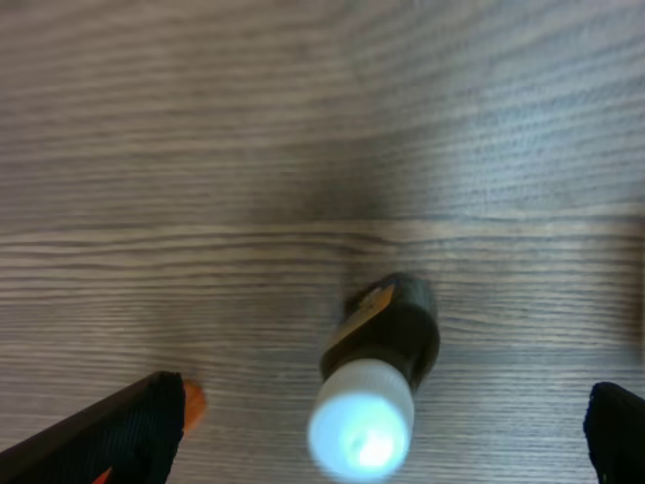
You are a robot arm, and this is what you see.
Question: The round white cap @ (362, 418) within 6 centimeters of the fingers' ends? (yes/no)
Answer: yes

